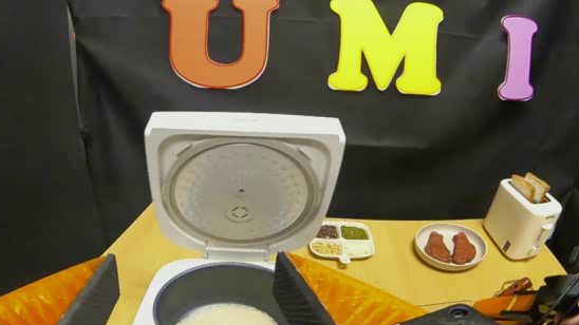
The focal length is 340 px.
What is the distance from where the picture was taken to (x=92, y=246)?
97.0cm

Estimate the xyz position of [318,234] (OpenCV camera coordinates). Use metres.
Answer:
(0.071, 0.186, 0.751)

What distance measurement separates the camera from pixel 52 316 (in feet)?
0.264

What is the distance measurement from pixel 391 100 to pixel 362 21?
0.251 metres

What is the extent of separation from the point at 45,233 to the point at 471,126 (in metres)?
1.269

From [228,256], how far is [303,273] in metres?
0.372

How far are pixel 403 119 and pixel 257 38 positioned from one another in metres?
0.469

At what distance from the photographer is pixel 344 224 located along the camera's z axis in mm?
807

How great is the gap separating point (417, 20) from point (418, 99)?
244 millimetres

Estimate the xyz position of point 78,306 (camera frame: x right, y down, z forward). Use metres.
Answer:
(-0.066, 0.060, 0.089)

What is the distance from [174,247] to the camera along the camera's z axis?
2.135ft

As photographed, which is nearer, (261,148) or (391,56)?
(261,148)

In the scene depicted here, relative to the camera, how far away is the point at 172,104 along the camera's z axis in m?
0.869

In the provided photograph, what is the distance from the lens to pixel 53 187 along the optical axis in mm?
782

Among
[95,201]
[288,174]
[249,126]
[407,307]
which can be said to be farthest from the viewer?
[95,201]

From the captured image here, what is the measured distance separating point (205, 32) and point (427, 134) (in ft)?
2.266

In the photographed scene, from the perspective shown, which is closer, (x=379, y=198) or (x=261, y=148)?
(x=261, y=148)

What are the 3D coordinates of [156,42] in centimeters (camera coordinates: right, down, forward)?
(-34.9, -36.5, 80.2)

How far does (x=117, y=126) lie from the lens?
2.878 feet

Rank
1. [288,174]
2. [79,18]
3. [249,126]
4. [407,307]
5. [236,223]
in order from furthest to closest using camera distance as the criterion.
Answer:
[79,18] → [236,223] → [288,174] → [249,126] → [407,307]

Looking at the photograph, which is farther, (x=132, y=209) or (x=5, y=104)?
(x=132, y=209)

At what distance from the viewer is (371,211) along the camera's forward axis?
98.4 centimetres

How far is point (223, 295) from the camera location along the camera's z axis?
480mm
